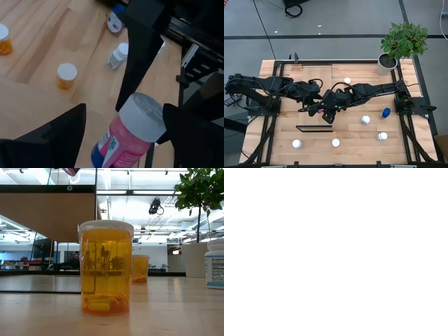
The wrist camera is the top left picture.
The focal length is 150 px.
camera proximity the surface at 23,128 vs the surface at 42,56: The surface at 23,128.
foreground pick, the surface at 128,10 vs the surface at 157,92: The surface at 128,10.
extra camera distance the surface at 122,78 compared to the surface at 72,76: 130 mm.
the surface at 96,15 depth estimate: 546 mm.
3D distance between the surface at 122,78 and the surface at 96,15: 254 mm.
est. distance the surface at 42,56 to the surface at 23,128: 254 mm.
